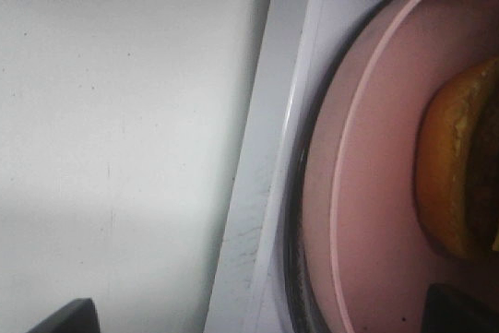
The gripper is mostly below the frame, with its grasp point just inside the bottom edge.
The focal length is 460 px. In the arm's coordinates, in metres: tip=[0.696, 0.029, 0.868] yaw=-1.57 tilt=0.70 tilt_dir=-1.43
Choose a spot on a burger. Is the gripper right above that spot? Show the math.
Burger: at (481, 163)
Where the gripper would land: (93, 227)
Offset right in the picture ≈ 0.160 m
Offset up in the picture ≈ 0.023 m
Picture right, in the arm's axes = (cos(yaw), sin(yaw)) = (cos(-1.57), sin(-1.57)) = (0.001, -1.000)
Picture up, in the arm's axes = (-sin(yaw), cos(yaw)) = (1.000, 0.001)
Move = offset right · picture right + offset up · picture up = 0.160 · (0.001, -1.000) + 0.023 · (1.000, 0.001) = (0.023, -0.160) m
New position = tip + move = (0.696, 0.029) + (0.023, -0.160) = (0.719, -0.131) m
Distance to move = √(0.023² + (-0.160)²) = 0.162 m
Lined up (within 0.02 m)? 0.162 ≥ 0.02, so no
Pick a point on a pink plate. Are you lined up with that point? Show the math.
Pink plate: at (374, 263)
Where the gripper would land: (93, 227)
Offset right in the picture ≈ 0.129 m
Offset up in the picture ≈ -0.033 m
Picture right, in the arm's axes = (cos(yaw), sin(yaw)) = (cos(-1.57), sin(-1.57)) = (0.001, -1.000)
Picture up, in the arm's axes = (-sin(yaw), cos(yaw)) = (1.000, 0.001)
Move = offset right · picture right + offset up · picture up = 0.129 · (0.001, -1.000) + (-0.033) · (1.000, 0.001) = (-0.033, -0.129) m
New position = tip + move = (0.696, 0.029) + (-0.033, -0.129) = (0.663, -0.100) m
Distance to move = √((-0.033)² + (-0.129)²) = 0.133 m
Lined up (within 0.02 m)? 0.133 ≥ 0.02, so no
